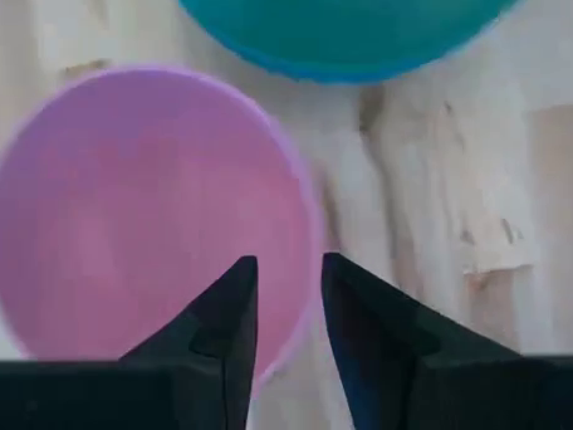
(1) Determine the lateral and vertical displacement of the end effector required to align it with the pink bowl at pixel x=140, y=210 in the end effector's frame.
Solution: Left by 78mm / down by 28mm.
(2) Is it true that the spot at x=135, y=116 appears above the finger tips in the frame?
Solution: Yes.
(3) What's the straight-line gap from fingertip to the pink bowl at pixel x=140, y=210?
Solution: About 144mm.
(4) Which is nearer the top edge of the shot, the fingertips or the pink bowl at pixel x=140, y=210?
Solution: The pink bowl at pixel x=140, y=210.
